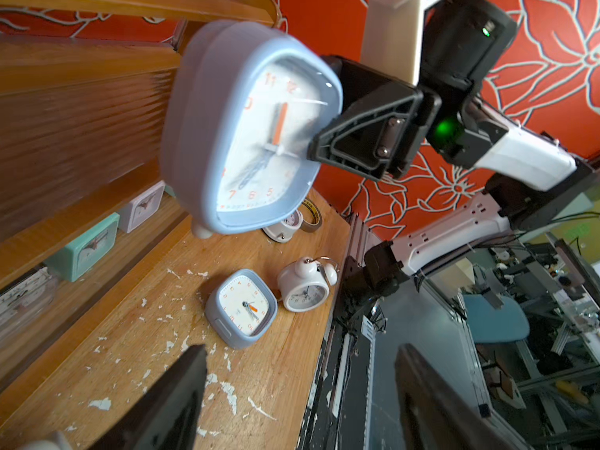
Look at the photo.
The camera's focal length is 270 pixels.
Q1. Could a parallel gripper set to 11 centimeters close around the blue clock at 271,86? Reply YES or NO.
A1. YES.

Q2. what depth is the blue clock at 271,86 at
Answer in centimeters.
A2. Roughly 13.0 centimeters from the viewpoint.

